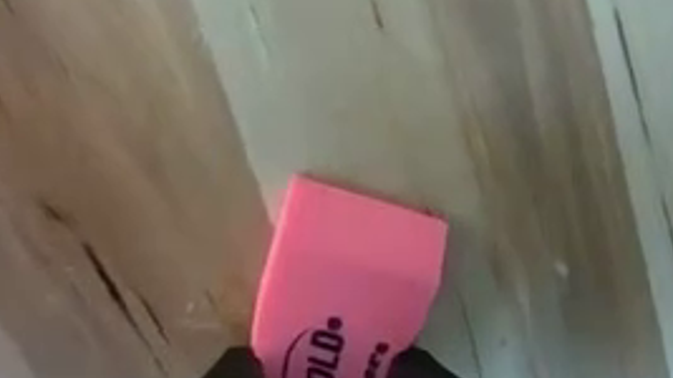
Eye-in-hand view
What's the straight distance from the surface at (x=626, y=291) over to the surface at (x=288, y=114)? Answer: 0.05 m
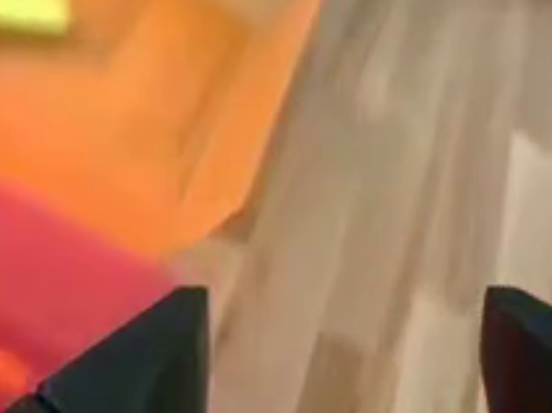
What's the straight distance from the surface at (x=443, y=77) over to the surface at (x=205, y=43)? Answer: 0.16 m
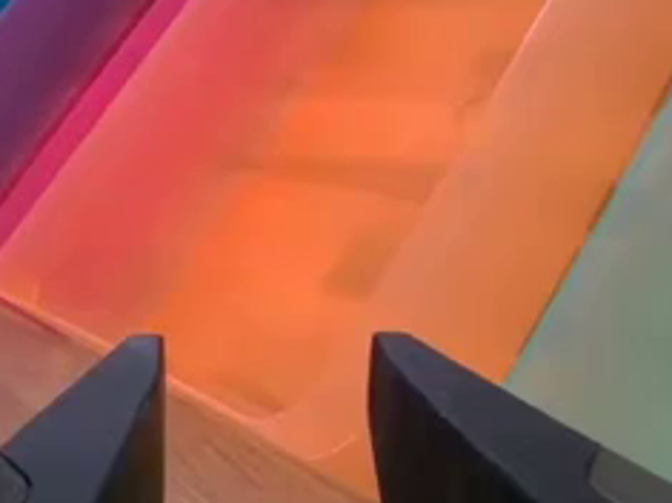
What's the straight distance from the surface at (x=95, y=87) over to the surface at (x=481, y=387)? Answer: 0.39 m
